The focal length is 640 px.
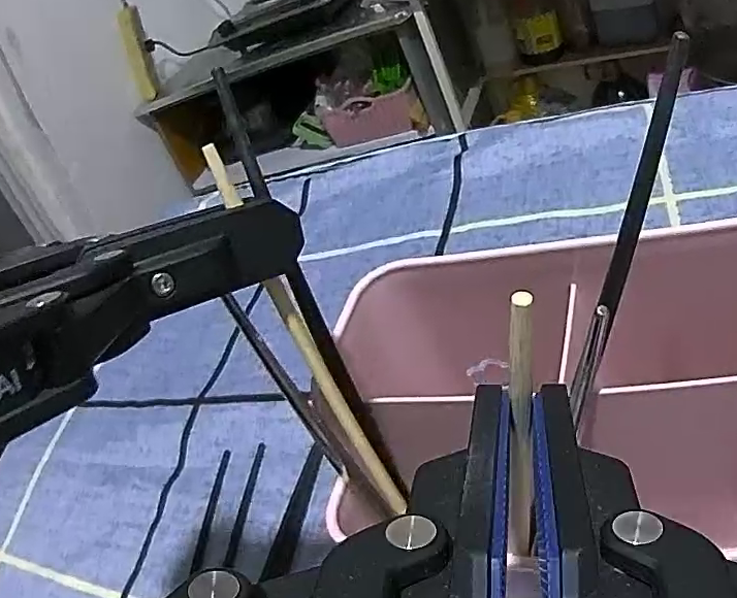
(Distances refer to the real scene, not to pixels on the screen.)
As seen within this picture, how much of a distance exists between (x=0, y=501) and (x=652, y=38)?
59.65 inches

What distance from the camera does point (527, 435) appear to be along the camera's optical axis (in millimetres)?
117

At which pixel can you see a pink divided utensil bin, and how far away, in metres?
(725, 320), 0.186 metres

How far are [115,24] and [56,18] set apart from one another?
0.177 meters

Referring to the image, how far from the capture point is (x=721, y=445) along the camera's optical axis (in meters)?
0.168

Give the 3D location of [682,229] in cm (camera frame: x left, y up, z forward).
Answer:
(-9.7, 2.1, 17.9)

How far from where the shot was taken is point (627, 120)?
48.1cm

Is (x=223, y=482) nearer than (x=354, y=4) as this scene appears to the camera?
Yes

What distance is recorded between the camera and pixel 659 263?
0.187m

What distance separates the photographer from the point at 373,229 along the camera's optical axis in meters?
0.525

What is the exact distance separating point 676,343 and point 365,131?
1.211 metres

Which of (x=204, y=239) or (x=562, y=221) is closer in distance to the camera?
(x=204, y=239)

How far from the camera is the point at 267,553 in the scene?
32.9 centimetres

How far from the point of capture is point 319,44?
1217 millimetres

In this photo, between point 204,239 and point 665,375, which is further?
point 665,375

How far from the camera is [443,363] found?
0.245m

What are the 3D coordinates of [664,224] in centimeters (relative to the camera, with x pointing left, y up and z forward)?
(-19.4, 4.9, 38.6)

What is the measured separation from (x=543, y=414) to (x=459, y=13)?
144.2 cm
